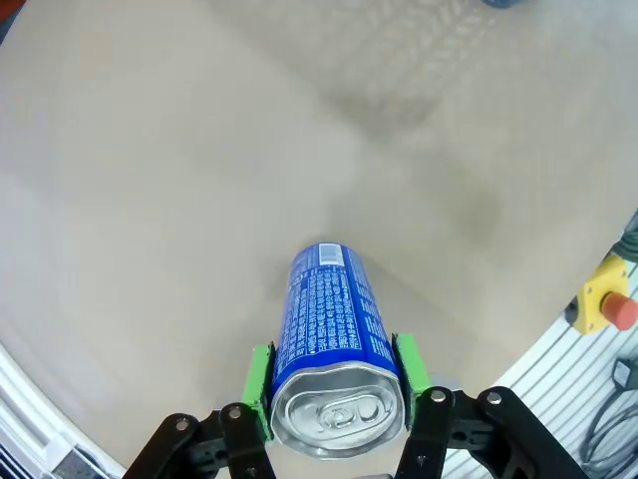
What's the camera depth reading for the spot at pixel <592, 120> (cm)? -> Roughly 21.6 centimetres.
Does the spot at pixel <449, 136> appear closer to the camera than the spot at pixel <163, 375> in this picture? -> Yes.
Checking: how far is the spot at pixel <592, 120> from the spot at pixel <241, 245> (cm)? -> Somewhere around 29.3 centimetres.
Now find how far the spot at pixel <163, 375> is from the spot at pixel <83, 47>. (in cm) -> About 30.1 centimetres.
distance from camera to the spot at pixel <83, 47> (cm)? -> 22.2 centimetres.
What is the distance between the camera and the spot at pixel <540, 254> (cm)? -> Approximately 24.4 centimetres.
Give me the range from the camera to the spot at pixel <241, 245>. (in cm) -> I'd estimate 25.6 centimetres.
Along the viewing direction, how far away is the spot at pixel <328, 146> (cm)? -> Maybe 23.7 centimetres.
